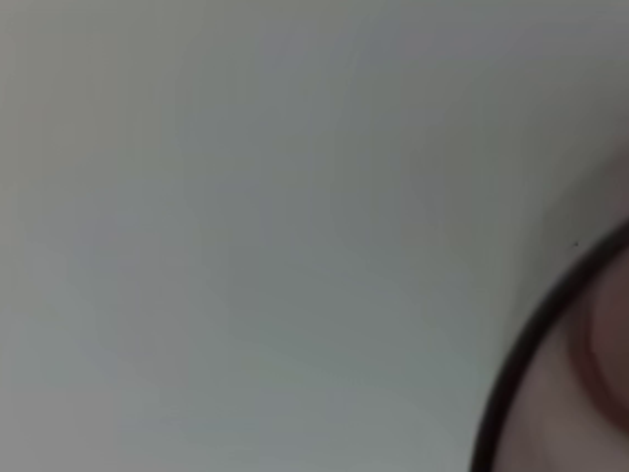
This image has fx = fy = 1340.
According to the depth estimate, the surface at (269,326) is 8.2 inches from the camera.
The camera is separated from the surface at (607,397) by 8.0 inches.
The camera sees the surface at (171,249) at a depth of 8.3 inches.
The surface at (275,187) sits 8.2 inches from the camera.
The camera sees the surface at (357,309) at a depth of 8.1 inches.
